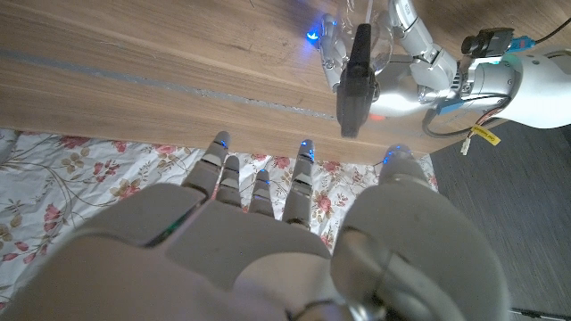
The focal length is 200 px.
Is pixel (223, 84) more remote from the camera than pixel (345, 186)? No
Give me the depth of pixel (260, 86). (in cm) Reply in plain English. The range from the camera to pixel (260, 86) is 40.3 centimeters.
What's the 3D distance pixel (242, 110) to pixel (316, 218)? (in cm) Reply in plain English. The estimated distance from pixel (316, 218) to pixel (242, 110) is 41.2 centimeters.
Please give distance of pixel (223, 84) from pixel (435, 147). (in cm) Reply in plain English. Between pixel (223, 84) and pixel (435, 147), the distance is 83.8 centimeters.
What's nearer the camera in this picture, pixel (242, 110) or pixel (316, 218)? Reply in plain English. In this photo, of pixel (242, 110) and pixel (316, 218), the one closer to the camera is pixel (242, 110).
